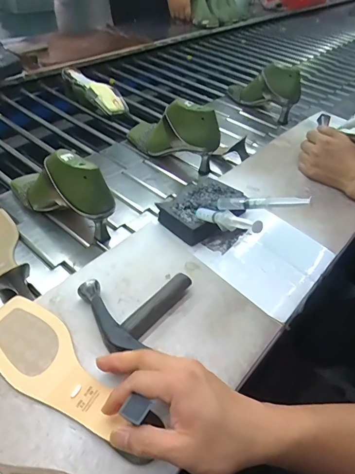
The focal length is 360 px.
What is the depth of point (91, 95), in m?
0.94
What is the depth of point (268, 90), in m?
0.97
